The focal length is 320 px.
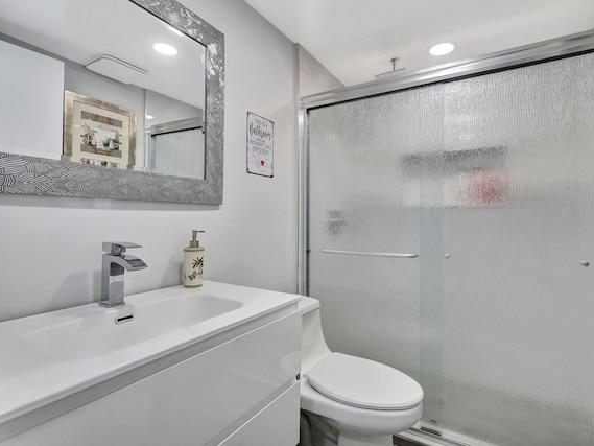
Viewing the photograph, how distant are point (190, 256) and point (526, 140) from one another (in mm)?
1411

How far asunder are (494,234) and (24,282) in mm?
1632

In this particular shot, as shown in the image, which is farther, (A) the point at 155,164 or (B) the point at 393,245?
(B) the point at 393,245

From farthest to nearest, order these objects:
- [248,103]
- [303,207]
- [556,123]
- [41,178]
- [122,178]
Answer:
[303,207] → [248,103] → [556,123] → [122,178] → [41,178]

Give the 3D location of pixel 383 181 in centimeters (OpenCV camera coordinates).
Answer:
(45, -22, 163)

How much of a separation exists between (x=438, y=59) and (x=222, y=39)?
1.42 metres

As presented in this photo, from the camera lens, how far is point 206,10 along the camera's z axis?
1342 mm

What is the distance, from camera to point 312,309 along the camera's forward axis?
4.84 ft

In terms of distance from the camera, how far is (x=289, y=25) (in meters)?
1.71

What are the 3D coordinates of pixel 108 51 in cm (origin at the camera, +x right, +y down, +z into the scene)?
(-59, -53, 102)

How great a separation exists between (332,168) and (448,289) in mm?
871

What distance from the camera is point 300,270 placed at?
6.26ft

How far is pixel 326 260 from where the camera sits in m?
1.83

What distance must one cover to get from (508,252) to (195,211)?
1314 millimetres

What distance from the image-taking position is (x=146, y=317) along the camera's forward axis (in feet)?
3.17

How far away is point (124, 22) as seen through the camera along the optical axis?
1063 millimetres

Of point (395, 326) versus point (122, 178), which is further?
point (395, 326)

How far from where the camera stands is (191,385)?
0.67 m

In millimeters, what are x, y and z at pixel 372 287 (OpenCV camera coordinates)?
(399, 341, 1662)

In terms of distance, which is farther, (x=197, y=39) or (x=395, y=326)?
(x=395, y=326)

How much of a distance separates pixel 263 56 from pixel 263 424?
5.30 ft

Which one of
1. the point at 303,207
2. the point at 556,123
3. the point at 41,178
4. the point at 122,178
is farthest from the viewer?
the point at 303,207

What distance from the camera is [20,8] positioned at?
33.3 inches
